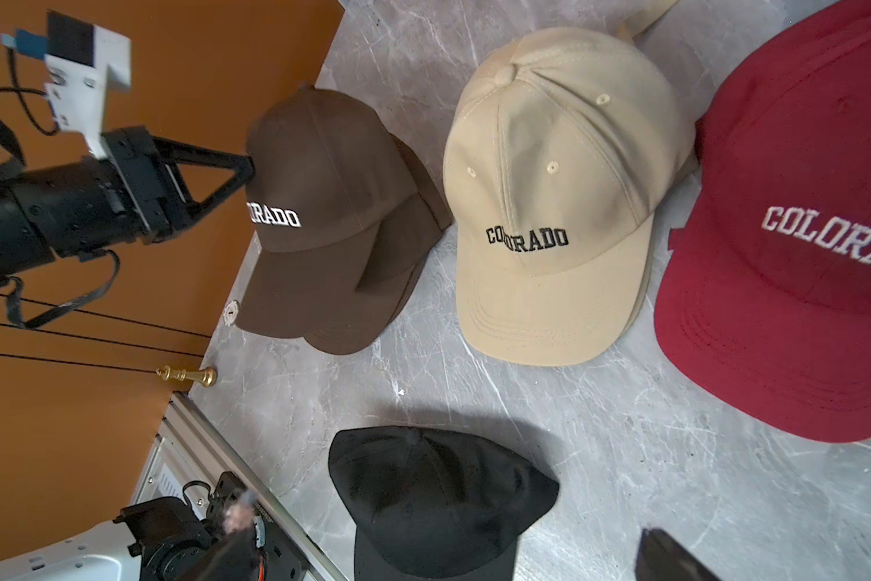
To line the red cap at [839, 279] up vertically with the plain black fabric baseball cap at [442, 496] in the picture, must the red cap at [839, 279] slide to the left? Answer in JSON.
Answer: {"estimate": "yes"}
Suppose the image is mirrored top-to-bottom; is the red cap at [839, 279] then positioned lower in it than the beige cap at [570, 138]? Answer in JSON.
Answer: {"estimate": "no"}
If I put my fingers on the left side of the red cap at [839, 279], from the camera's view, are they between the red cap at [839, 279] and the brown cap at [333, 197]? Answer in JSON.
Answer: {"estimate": "yes"}
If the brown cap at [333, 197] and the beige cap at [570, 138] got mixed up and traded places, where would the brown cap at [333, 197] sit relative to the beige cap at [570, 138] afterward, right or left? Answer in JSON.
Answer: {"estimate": "right"}
